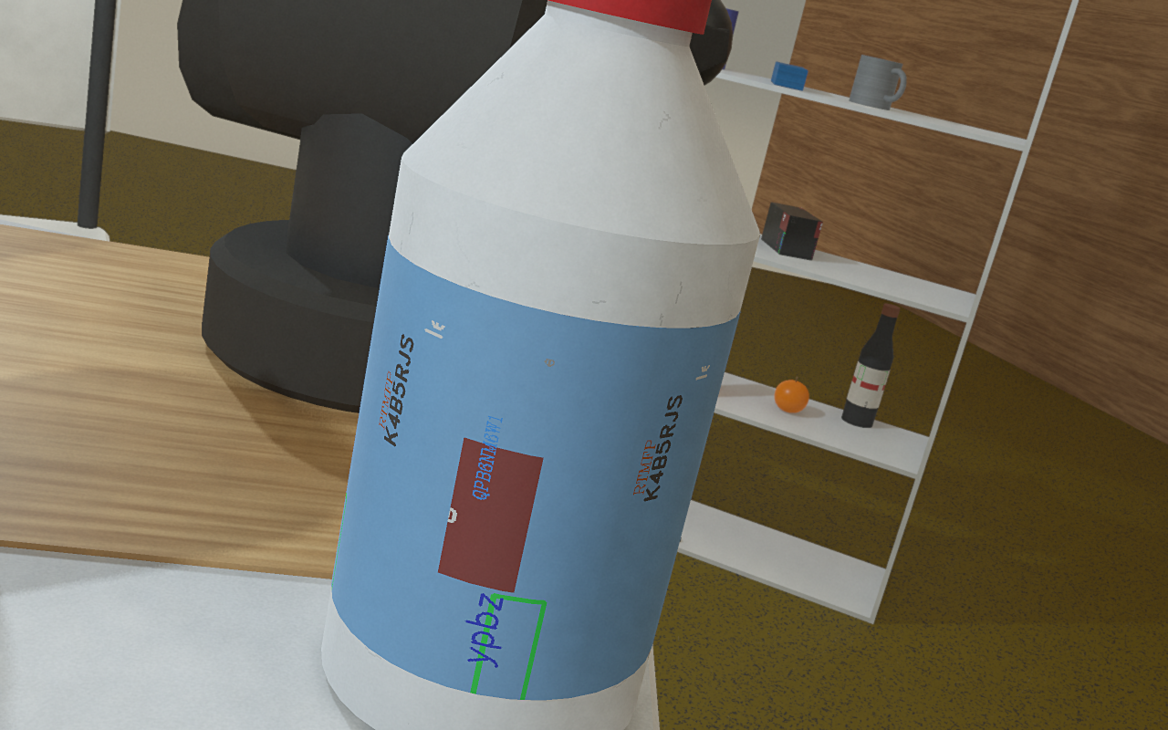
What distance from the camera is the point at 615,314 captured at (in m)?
0.187

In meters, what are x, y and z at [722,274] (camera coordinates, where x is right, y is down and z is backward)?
(0.023, -0.015, -0.196)

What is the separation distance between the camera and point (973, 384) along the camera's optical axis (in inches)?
150.59

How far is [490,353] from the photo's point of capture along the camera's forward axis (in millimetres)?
190

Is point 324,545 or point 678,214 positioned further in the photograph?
point 324,545

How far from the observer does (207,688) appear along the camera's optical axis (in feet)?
0.722

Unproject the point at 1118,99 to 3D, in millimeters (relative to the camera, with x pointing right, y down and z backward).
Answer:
(1781, -887, -3877)

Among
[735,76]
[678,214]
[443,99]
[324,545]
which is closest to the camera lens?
[678,214]

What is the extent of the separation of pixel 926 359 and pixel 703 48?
3.550 metres

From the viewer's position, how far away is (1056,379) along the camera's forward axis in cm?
404.0

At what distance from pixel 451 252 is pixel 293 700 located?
3.73 inches

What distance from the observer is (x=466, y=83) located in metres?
0.329

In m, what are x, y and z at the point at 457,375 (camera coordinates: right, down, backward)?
(-0.021, 0.002, -0.193)

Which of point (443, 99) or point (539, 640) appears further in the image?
point (443, 99)

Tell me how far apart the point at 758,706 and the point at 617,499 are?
1.643 meters

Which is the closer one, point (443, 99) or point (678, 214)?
point (678, 214)

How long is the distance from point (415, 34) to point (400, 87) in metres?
0.016

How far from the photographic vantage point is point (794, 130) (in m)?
5.516

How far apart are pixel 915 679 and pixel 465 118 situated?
6.248 ft

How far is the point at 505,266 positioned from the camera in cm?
18.6

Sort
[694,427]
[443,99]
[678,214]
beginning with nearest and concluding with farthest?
[678,214] < [694,427] < [443,99]

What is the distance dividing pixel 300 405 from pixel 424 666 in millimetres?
162

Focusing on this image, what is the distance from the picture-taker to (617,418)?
7.65 inches
